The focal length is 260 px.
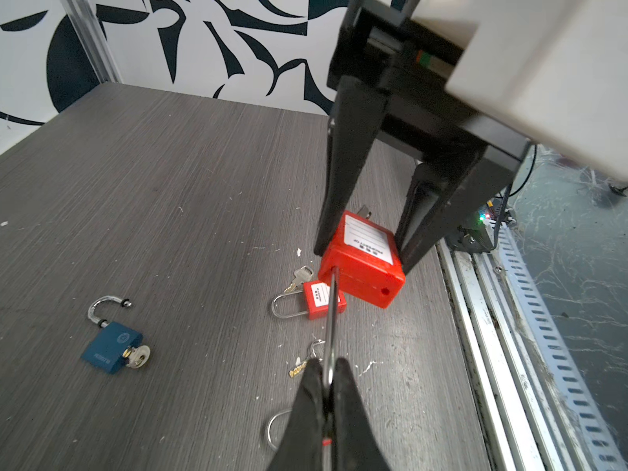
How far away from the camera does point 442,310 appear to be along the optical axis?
0.343 meters

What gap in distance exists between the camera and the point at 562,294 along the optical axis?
1.199 ft

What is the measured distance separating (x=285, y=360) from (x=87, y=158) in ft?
1.515

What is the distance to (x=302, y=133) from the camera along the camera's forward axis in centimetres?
56.4

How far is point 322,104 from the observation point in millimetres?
672

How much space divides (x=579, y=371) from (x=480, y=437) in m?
0.157

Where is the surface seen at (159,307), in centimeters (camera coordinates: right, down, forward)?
(-17.8, 7.7, 31.7)

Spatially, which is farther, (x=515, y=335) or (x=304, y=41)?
(x=304, y=41)

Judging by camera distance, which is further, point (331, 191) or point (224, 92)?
point (224, 92)

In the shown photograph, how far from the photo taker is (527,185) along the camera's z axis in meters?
0.513

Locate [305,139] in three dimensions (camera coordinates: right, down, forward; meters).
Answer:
(-0.017, -0.191, 0.551)

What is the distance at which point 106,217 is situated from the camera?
15.22 inches

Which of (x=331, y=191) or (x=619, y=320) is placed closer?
(x=331, y=191)

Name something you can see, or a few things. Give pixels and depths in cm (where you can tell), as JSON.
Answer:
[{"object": "metal rail", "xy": [510, 326], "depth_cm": 33.2}, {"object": "shackle", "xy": [332, 326]}, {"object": "blue padlock", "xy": [112, 346], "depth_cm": 27.4}, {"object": "loose key", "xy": [300, 277], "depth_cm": 35.3}]

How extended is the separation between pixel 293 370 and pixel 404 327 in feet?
0.467

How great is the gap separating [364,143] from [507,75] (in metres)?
0.064

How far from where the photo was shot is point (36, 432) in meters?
0.245

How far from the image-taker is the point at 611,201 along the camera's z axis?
19.78 inches
